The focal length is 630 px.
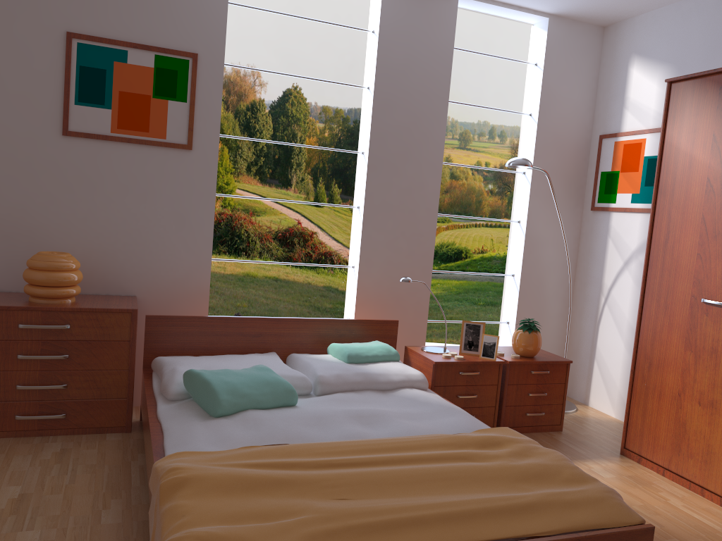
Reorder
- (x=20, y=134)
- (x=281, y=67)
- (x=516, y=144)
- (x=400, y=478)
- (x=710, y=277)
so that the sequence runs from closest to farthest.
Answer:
(x=400, y=478)
(x=710, y=277)
(x=20, y=134)
(x=281, y=67)
(x=516, y=144)

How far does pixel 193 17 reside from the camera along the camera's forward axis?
3.36 metres

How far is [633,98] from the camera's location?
4.03 m

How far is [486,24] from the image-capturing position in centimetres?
593

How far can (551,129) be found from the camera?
13.9 ft

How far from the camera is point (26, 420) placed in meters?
2.92

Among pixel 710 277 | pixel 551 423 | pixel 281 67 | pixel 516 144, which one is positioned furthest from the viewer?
pixel 516 144

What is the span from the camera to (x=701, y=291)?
117 inches

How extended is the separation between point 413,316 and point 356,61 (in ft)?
9.45

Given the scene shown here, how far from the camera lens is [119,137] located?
3.28m

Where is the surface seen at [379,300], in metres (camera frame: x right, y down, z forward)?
(0.12, 0.19, 3.93)

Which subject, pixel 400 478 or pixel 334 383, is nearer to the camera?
pixel 400 478

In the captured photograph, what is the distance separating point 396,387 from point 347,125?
3373mm

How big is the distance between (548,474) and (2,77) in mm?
3064

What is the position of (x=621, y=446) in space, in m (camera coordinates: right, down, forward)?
(1.41, 0.95, 3.37)

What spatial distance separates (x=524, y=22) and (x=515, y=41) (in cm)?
179

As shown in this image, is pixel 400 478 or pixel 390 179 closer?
pixel 400 478

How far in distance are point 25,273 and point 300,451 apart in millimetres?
1719

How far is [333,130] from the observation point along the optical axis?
229 inches

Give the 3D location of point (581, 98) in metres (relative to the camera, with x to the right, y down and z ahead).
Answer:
(1.52, -1.19, 4.30)

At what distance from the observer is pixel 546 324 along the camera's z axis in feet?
14.5

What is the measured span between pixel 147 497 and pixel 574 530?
1.59 m

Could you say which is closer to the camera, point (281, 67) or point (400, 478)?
point (400, 478)
